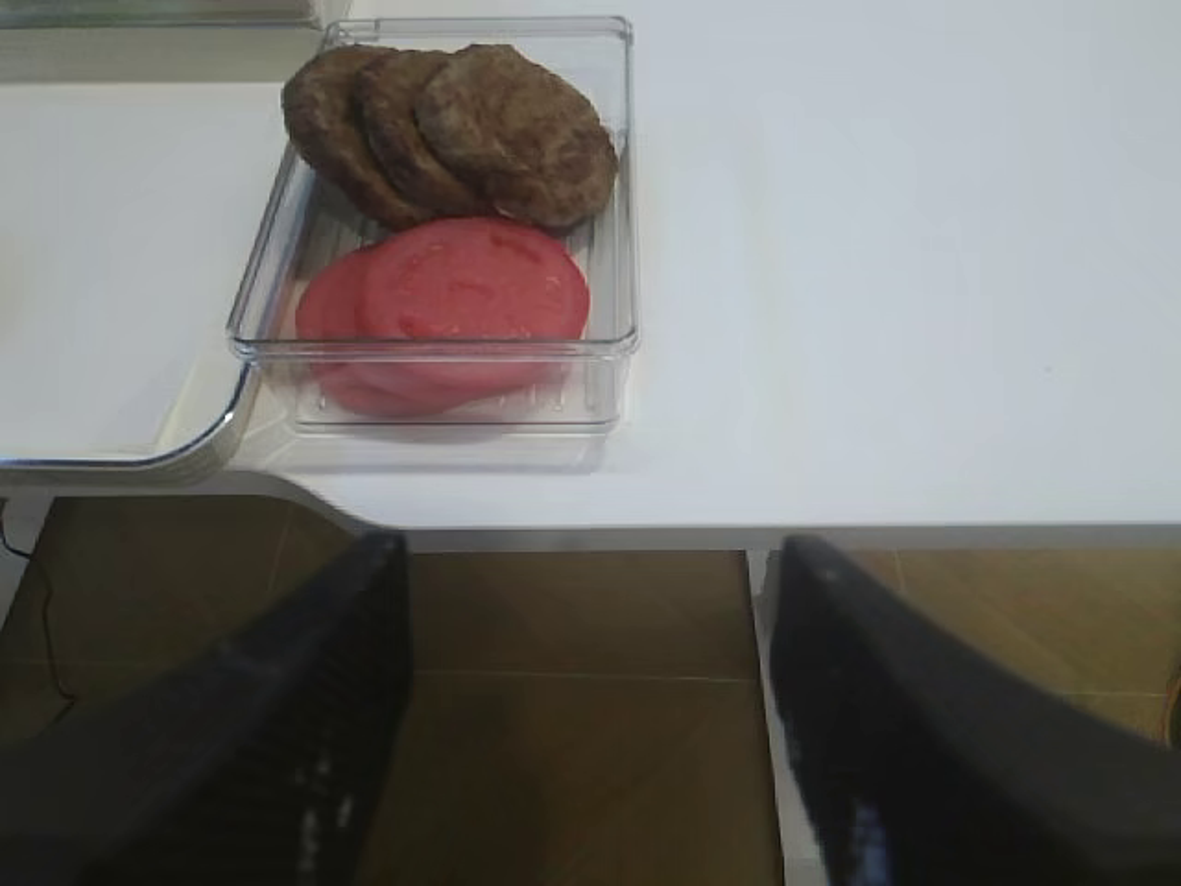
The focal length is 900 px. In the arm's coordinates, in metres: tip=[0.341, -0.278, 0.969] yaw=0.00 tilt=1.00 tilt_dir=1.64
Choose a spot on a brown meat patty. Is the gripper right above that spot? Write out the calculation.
Brown meat patty: pixel (506, 124)
Where the gripper would land: (643, 835)
Offset right in the image ≈ -0.046 m
Offset up in the image ≈ 0.252 m
Image right, in the arm's axes = (cos(yaw), sin(yaw)) = (cos(0.00), sin(0.00)) = (1.000, 0.000)
Image up, in the arm's axes = (-sin(yaw), cos(yaw)) = (0.000, 1.000)
Move = offset right × image right + offset up × image up = -0.046 × (1.000, 0.000) + 0.252 × (0.000, 1.000) = (-0.046, 0.252) m
Goal = tip + move = (0.341, -0.278) + (-0.046, 0.252) = (0.295, -0.026) m
Length of the move = √((-0.046)² + 0.252²) = 0.256 m
Lined up (within 0.02 m)? 0.256 ≥ 0.02, so no
